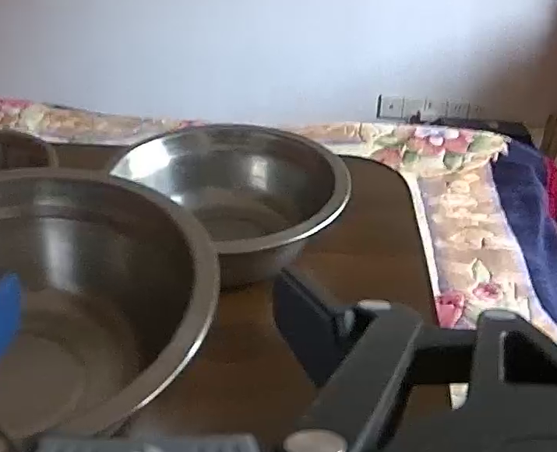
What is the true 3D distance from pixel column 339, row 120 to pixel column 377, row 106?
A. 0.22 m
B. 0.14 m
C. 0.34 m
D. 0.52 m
B. 0.14 m
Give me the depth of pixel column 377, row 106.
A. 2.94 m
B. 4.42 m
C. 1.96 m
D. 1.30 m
C. 1.96 m
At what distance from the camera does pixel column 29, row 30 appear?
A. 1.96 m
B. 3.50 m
A. 1.96 m
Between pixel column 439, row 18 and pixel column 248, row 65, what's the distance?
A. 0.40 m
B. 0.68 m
B. 0.68 m
